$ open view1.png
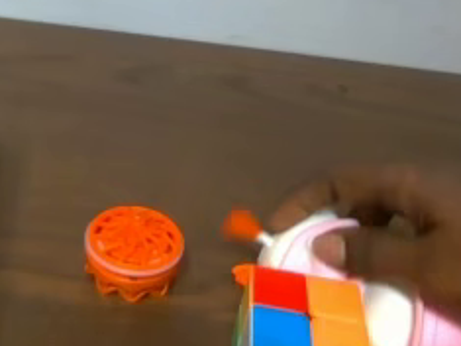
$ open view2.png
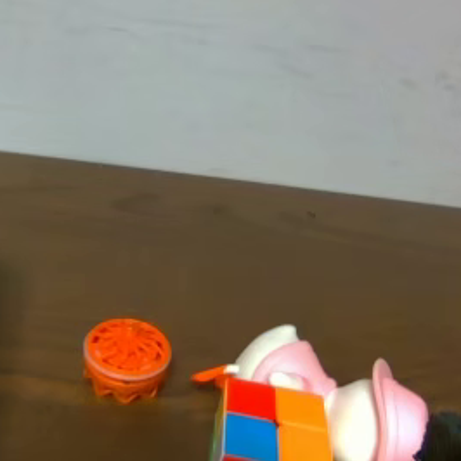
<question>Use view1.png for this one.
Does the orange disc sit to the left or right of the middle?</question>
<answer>left</answer>
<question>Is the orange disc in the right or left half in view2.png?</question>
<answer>left</answer>
